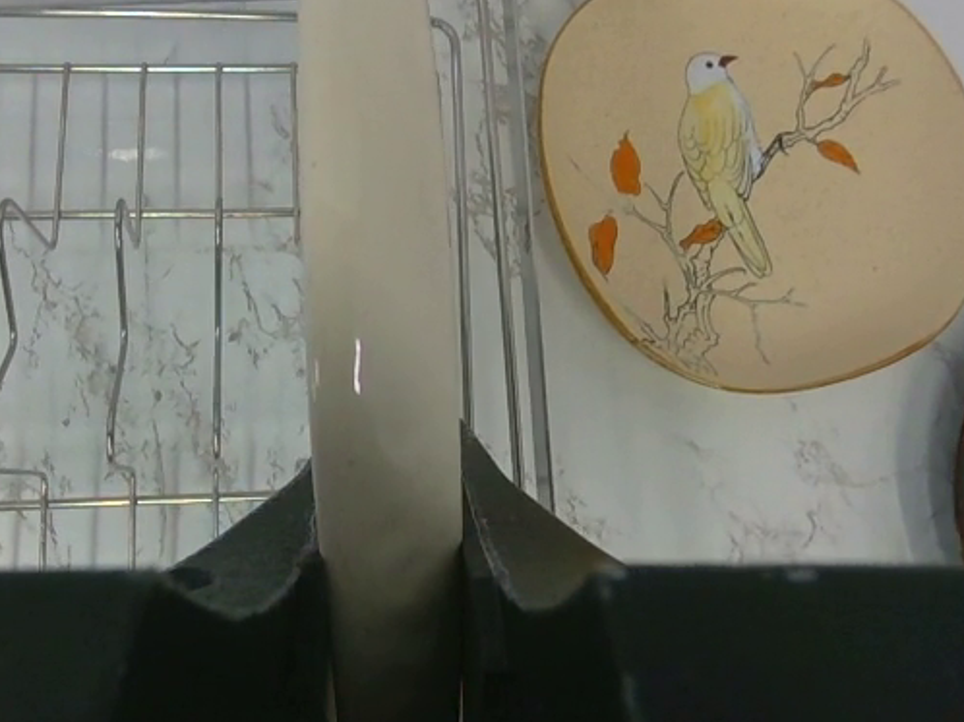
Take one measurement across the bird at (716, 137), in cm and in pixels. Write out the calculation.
Physical span: about 10.3 cm
Endpoints: (695, 54), (753, 273)
Span in the image = sqrt((753 - 695)^2 + (273 - 54)^2) = 227 px
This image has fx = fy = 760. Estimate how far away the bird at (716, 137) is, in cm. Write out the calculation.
Distance from the camera = focal length * physical span / span in the image = 760 * 10.3 / 227 = 34.5 cm
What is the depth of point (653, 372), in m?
0.324
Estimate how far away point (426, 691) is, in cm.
8.5
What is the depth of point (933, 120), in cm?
33.7
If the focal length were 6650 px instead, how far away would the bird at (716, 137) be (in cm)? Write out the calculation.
Distance from the camera = focal length * physical span / span in the image = 6650 * 10.3 / 227 = 301.7 cm
